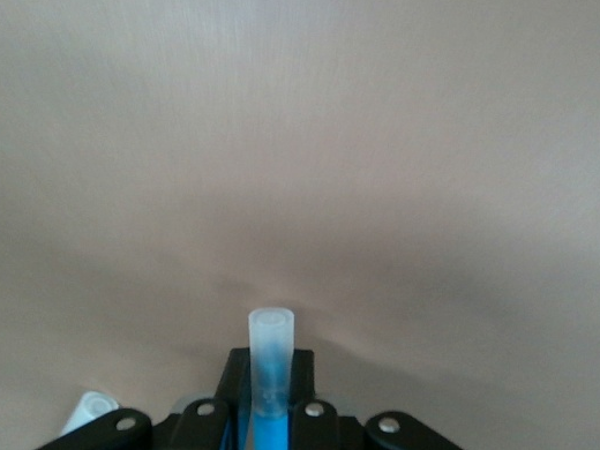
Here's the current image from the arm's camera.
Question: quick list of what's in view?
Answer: black gripper parts with screws, translucent blue-and-white tube, whitish cylindrical piece at lower left, plain greyish-beige surface

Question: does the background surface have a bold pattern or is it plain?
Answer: It's plain, a greyish-beige surface with only soft shading and no bold pattern.

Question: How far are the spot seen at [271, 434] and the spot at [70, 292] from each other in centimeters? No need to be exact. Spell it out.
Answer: ten centimetres

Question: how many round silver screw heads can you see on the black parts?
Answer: There are four round silver screw heads visible.

